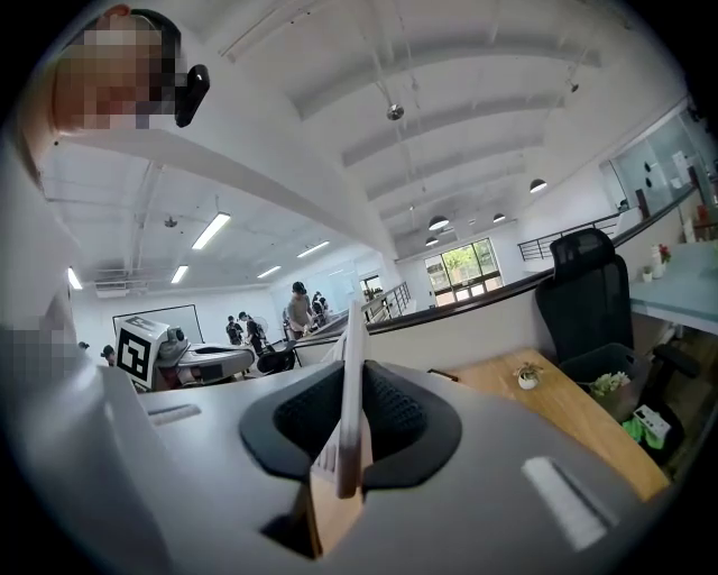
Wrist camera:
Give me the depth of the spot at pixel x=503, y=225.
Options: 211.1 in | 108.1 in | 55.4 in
211.1 in
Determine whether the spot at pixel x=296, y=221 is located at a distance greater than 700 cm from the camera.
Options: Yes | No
No
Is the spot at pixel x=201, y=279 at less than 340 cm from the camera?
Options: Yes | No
No
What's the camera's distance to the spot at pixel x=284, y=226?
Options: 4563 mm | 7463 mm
4563 mm
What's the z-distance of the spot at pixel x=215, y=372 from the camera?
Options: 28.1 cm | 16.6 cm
16.6 cm
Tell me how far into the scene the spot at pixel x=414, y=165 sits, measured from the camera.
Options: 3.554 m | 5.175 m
3.554 m
